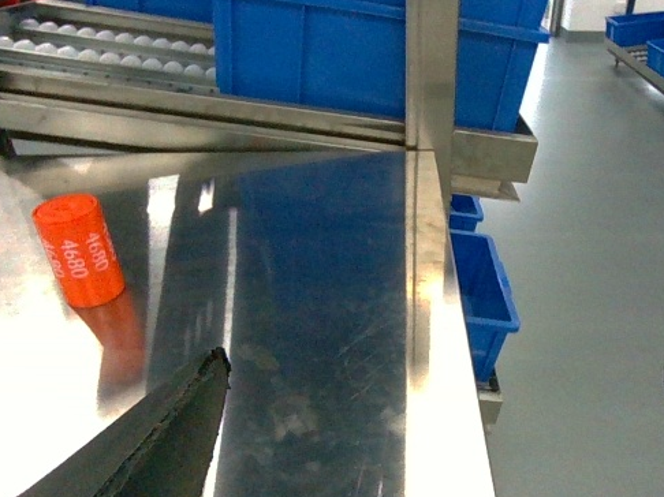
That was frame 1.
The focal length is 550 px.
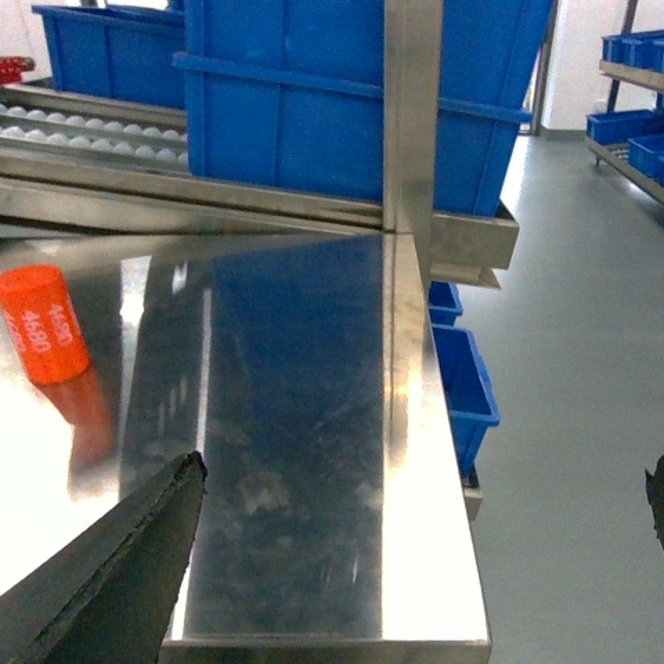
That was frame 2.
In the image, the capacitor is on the left.
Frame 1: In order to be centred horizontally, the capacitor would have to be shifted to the right.
